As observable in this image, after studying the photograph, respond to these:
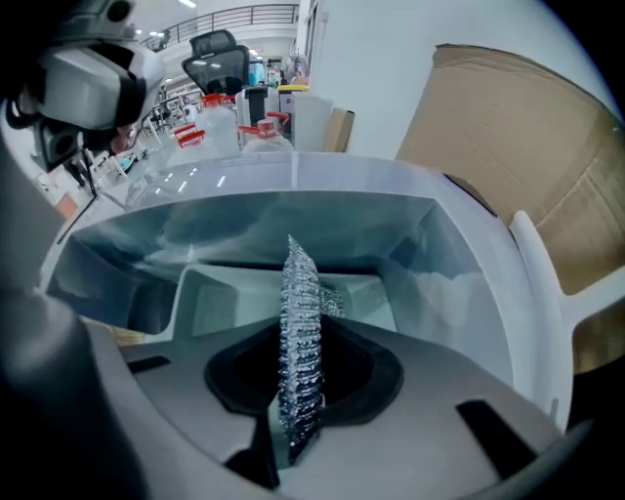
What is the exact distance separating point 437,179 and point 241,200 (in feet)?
0.541

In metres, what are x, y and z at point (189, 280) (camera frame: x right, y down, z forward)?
(-0.102, 0.031, 0.102)

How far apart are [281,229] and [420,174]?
0.415ft

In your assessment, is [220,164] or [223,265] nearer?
[220,164]

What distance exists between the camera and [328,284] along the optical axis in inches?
6.01

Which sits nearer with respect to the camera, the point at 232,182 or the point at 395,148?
the point at 232,182

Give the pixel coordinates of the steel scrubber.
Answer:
(299, 293)

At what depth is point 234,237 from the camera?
0.307ft

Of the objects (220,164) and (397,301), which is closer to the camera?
(220,164)

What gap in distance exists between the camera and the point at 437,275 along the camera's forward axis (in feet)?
0.288

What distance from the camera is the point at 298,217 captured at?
86mm

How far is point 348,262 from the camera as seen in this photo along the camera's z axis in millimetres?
145

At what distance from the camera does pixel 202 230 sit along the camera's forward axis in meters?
0.083

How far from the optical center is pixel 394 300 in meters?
0.138

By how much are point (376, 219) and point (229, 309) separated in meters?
0.150

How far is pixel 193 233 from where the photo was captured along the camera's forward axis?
0.084m

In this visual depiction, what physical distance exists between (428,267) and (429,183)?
2.72 inches

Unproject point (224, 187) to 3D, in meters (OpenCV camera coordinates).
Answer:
(-0.047, -0.031, 0.070)
